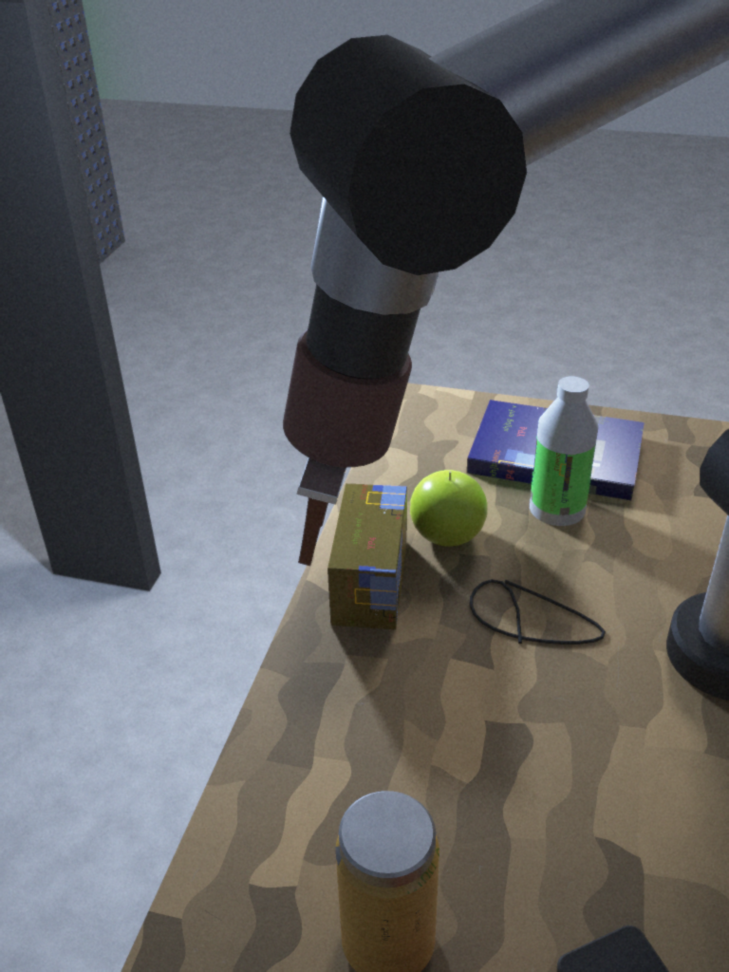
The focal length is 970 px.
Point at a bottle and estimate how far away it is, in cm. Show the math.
Location: (564, 456)
Endpoints: (537, 447), (593, 455)
Size in the image = sqrt((593 - 537)^2 + (455 - 447)^2) = 57 px
Physical size: about 5.8 cm
Depth = focal length * physical size / size in the image = 970 * 5.8 / 57 = 98.7 cm
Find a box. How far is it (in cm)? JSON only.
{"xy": [368, 556], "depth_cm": 90.1}
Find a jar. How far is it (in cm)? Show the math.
Location: (387, 883)
Endpoints: (338, 881), (438, 881)
Size in the image = 438 - 338 = 100 px
Physical size: about 6.3 cm
Depth = focal length * physical size / size in the image = 970 * 6.3 / 100 = 61.1 cm
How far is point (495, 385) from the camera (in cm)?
304.4
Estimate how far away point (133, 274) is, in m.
3.729
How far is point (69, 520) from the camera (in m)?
2.255
